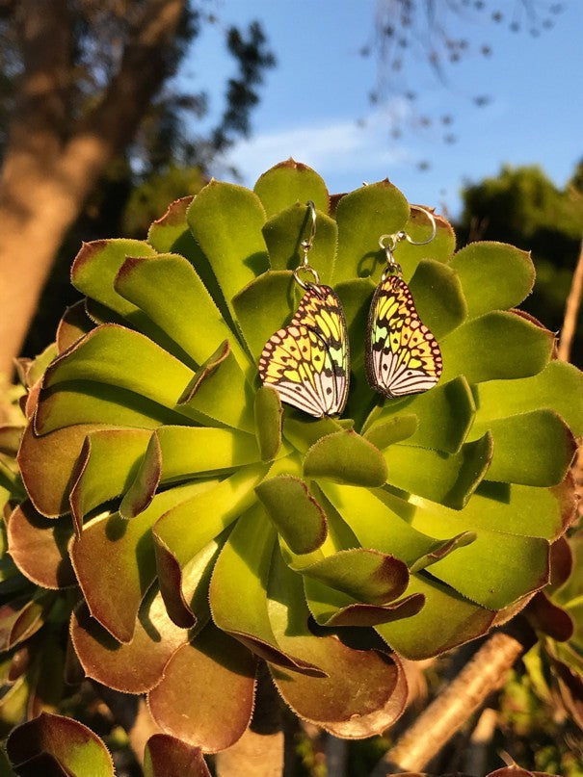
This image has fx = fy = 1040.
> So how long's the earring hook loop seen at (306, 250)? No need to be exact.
around 0.02 m
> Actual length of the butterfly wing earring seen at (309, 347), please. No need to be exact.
around 0.05 m
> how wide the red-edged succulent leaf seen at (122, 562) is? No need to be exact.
around 0.02 m
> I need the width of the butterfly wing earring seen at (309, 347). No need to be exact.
around 0.02 m
